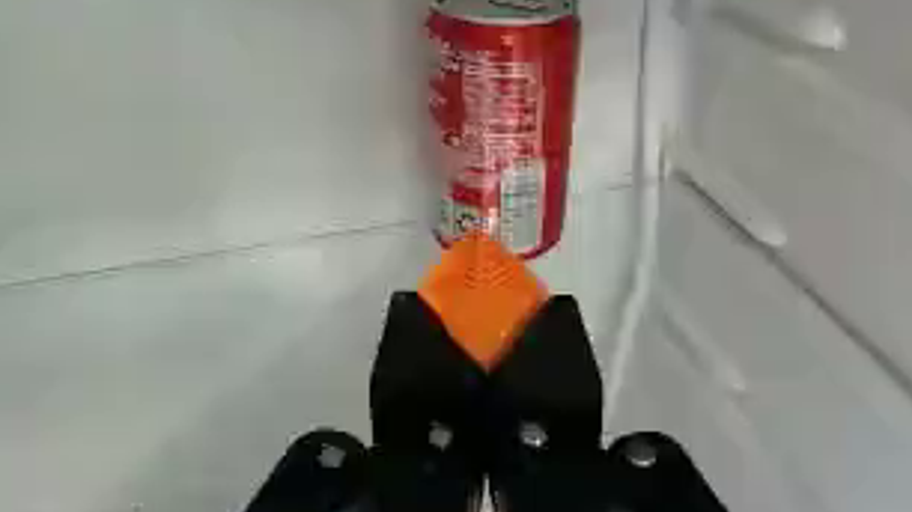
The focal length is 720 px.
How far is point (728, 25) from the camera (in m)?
0.299
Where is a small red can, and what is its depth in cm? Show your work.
Position in the image: (502, 105)
Opposite edges: (430, 116), (573, 116)
Size in pixels = 573 - 430 = 143 px
Real size: about 5.2 cm
Depth = focal length * real size / size in pixels = 720 * 5.2 / 143 = 26.2 cm
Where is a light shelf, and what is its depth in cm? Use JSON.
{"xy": [183, 343], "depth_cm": 32.1}
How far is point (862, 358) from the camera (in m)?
0.251
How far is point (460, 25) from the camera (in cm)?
24.3
